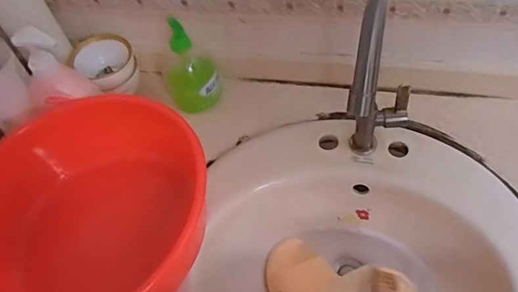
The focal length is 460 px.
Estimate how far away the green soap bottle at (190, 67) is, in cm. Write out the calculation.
Edges: (167, 17), (212, 107)
True size ≈ 15.6 cm
Size in pixels = √((212 − 167)² + (107 − 17)²) = 101 px
Distance = focal length × true size / size in pixels = 460 × 15.6 / 101 = 71.0 cm
